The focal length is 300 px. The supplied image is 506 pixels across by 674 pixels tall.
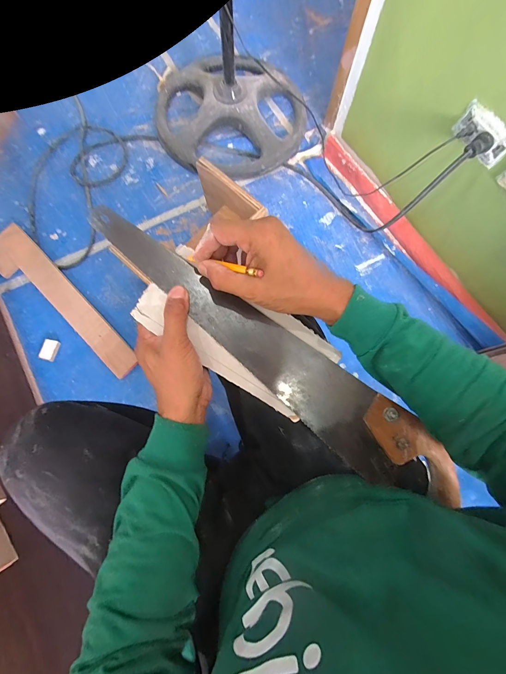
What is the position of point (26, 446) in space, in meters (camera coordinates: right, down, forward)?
(-0.248, 0.120, 0.328)

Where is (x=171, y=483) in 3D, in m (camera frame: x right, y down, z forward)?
(-0.084, 0.150, 0.306)

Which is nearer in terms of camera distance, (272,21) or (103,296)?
(103,296)

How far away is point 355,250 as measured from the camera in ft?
2.927

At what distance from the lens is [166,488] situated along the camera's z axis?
30.5 cm

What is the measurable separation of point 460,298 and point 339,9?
1114 millimetres

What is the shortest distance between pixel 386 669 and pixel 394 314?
0.842 feet

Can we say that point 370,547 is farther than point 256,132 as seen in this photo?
No

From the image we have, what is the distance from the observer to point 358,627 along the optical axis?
199mm

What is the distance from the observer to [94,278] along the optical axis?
0.851 meters

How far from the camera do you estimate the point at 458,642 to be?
16.7cm

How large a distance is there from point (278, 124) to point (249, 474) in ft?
3.409

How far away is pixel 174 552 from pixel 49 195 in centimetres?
101.4

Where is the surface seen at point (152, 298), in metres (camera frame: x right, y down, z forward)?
(-0.116, -0.044, 0.346)

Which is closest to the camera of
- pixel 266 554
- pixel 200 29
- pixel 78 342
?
pixel 266 554

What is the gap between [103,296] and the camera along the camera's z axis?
0.833 meters

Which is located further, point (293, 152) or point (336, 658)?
point (293, 152)

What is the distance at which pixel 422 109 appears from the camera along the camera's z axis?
699 millimetres

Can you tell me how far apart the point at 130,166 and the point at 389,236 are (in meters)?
0.817

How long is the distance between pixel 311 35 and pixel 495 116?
2.743 ft

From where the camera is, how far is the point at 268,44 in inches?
40.69

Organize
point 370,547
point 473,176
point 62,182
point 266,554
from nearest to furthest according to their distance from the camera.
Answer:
1. point 370,547
2. point 266,554
3. point 473,176
4. point 62,182

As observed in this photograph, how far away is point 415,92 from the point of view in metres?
0.689
